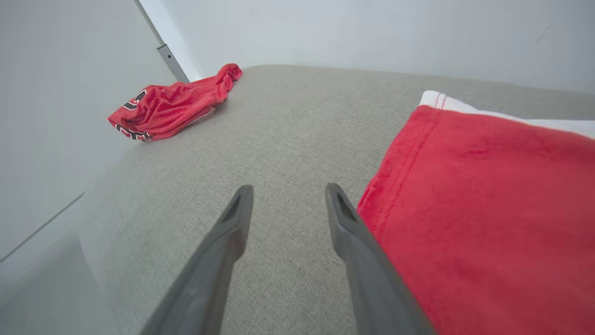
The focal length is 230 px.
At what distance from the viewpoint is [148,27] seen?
86.1cm

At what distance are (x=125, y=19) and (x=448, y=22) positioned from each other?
104.6 cm

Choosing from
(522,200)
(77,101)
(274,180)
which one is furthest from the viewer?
(77,101)

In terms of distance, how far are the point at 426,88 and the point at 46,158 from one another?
1189mm

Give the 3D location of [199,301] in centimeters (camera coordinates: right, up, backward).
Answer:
(-2.7, -3.1, -6.1)

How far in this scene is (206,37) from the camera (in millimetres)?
840

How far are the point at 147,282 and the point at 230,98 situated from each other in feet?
1.071

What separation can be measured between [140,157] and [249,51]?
1.789 feet

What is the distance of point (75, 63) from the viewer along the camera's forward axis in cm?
74.7

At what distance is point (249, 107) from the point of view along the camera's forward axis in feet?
1.216

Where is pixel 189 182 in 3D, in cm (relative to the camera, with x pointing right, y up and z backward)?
(-13.8, 0.3, -29.0)

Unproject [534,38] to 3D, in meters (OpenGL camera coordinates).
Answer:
(0.364, 0.225, -0.325)

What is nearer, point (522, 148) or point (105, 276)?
point (522, 148)

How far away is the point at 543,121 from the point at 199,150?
0.356 metres

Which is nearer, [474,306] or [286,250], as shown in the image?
[474,306]

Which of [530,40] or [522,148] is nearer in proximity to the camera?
[522,148]

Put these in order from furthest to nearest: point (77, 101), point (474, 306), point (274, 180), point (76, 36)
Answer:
1. point (77, 101)
2. point (76, 36)
3. point (274, 180)
4. point (474, 306)

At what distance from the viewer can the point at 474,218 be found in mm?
121

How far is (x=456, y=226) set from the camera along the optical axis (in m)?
0.121

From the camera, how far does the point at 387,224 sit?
0.132 metres

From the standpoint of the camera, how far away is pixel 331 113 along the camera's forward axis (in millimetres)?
295

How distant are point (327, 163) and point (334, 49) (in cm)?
44.6

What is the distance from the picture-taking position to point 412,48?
445 millimetres
